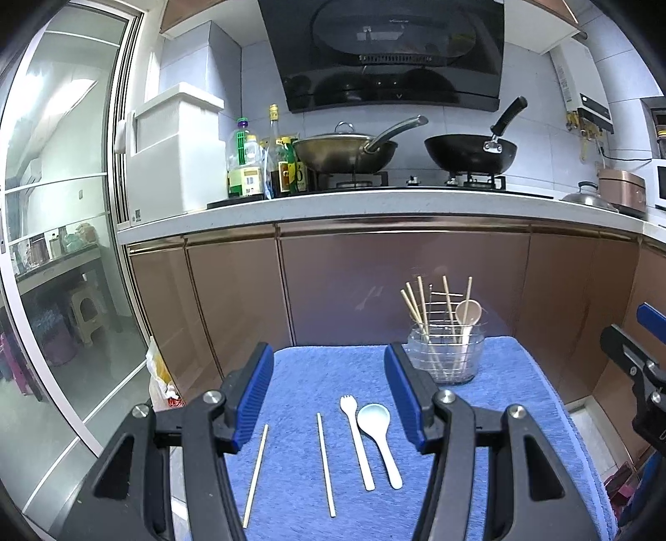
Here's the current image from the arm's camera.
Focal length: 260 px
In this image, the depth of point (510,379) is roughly thirty-eight centimetres.
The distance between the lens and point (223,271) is fifty-seven centimetres.
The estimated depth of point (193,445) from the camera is five centimetres.
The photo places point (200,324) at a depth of sixty-five centimetres.
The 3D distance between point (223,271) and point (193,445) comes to fifty-seven centimetres.
